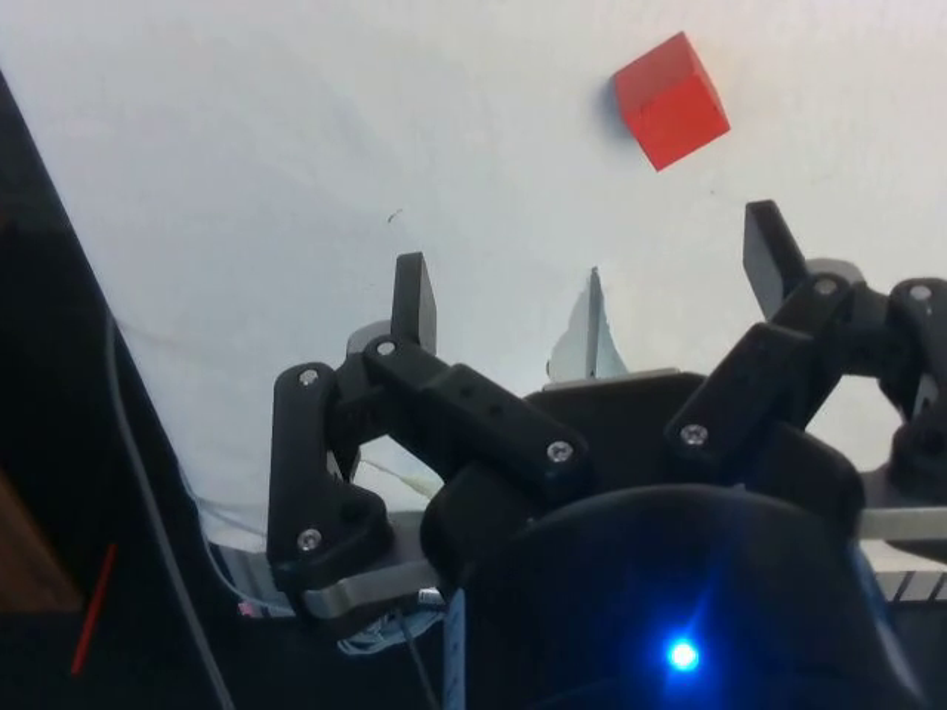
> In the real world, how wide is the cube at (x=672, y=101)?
5.4 cm
